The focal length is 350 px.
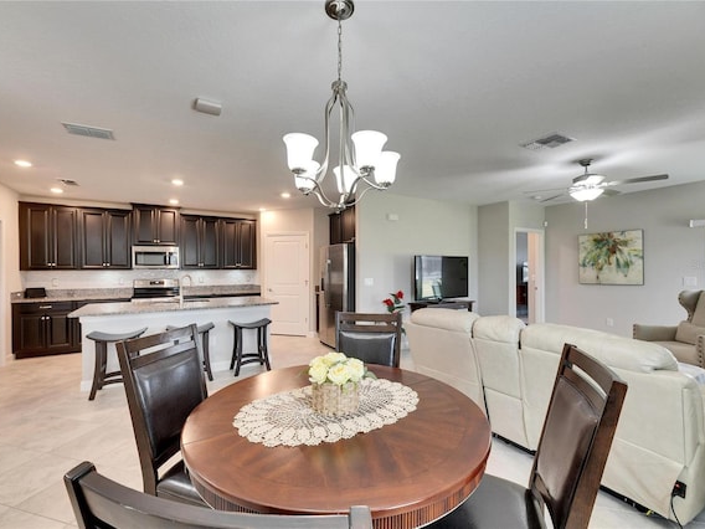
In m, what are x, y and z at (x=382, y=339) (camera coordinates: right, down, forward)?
(0.19, 0.49, 2.30)

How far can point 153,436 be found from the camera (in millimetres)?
1393

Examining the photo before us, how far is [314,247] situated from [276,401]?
17.6 ft

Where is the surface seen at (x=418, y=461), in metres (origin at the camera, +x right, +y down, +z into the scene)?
(0.19, 0.58, 1.04)

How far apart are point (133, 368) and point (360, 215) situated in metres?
4.39

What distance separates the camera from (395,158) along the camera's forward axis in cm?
204

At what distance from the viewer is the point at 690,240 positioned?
525cm

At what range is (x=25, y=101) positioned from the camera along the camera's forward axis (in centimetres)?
237

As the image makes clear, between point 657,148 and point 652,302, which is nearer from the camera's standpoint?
point 657,148

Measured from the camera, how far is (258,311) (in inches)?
191

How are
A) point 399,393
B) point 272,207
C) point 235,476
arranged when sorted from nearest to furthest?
point 235,476 → point 399,393 → point 272,207

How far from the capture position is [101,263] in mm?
5698

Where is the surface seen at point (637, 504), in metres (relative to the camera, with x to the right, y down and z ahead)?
(1.53, 1.29, 1.95)

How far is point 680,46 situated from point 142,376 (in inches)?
126

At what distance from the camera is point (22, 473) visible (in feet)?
7.20

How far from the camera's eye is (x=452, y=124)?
300cm

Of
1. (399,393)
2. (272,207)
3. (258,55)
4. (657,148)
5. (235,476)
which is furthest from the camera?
(272,207)

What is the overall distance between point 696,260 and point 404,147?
4.82 metres

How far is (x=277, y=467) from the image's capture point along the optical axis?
99 centimetres

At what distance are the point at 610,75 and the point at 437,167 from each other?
6.70 feet

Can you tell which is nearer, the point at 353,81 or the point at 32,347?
the point at 353,81

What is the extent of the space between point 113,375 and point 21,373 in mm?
1849

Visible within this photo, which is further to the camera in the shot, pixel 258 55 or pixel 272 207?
pixel 272 207
